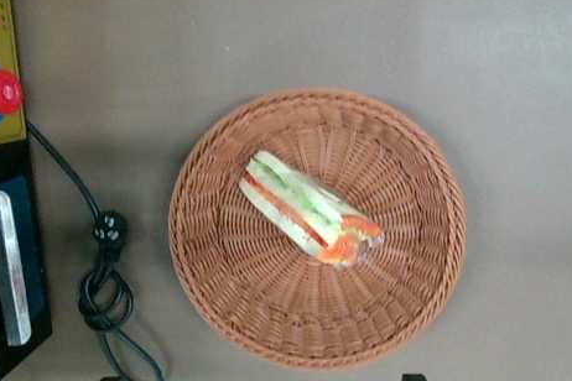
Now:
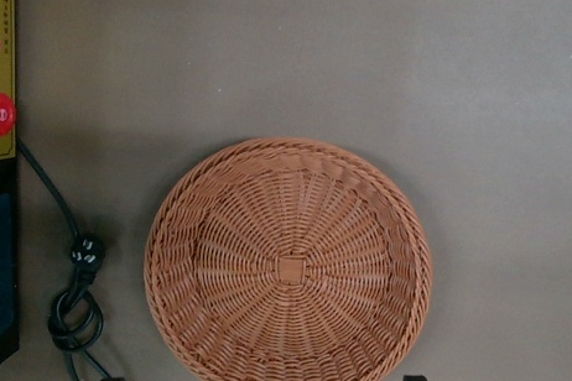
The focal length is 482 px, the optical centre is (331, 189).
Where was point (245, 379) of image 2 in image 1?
[282, 343]
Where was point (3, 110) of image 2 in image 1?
[8, 88]
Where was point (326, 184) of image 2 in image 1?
[346, 136]
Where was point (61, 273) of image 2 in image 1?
[86, 255]
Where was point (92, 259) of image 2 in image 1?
[115, 235]
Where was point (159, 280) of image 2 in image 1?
[185, 249]
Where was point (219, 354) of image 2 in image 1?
[254, 320]
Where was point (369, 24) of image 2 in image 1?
out of view
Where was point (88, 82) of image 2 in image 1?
[91, 54]
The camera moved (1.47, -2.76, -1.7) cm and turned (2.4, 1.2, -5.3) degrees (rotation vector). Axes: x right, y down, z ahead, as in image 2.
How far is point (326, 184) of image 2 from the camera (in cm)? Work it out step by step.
Same point in image 1: (346, 136)
Lens distortion: small
Without the rotation = (346, 136) rotated by (-2.4, -1.2, 5.3) degrees = (340, 157)
Disparity in y = 157 - 184 = -27 px
Pixels from centre = 157 - 189 = -32 px
Depth = (focal length × move down - pixels from centre × move ahead) / disparity = (482 × (-2.76) - (-32) × (-1.7)) / (-27) = (-1330.32 - 54.4) / (-27) = -1384.72 / (-27) = 51.3 cm
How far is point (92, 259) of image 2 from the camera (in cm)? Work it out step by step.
Same point in image 1: (115, 235)
Lens distortion: small
Without the rotation = (115, 235) rotated by (-2.4, -1.2, 5.3) degrees = (98, 235)
Disparity in y = 235 - 259 = -24 px
Pixels from centre = 235 - 189 = 46 px
Depth = (focal length × move down - pixels from centre × move ahead) / disparity = (482 × (-2.76) - 46 × (-1.7)) / (-24) = (-1330.32 - (-78.2)) / (-24) = -1252.12 / (-24) = 52.2 cm
